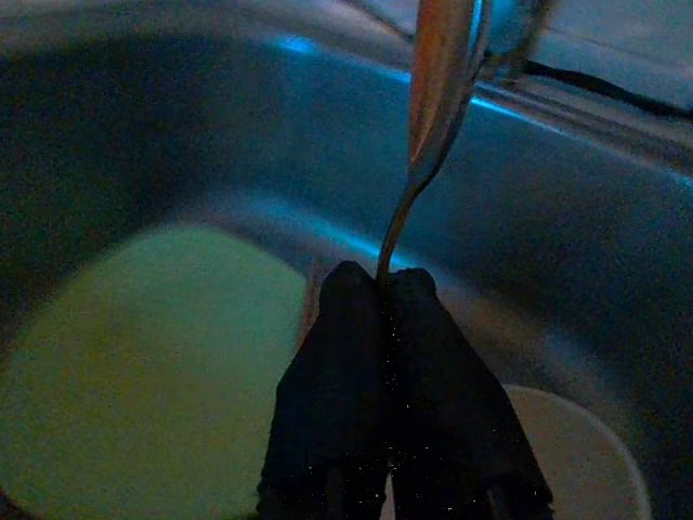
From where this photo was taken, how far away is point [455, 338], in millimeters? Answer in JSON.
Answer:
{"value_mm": 72}
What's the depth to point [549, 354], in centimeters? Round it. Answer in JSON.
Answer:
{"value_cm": 36}
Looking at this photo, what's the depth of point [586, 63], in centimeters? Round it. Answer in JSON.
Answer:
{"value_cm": 35}
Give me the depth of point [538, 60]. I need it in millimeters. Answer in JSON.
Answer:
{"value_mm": 360}
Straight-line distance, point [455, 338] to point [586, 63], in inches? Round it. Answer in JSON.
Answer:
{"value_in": 15}
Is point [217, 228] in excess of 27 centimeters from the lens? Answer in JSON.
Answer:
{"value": true}
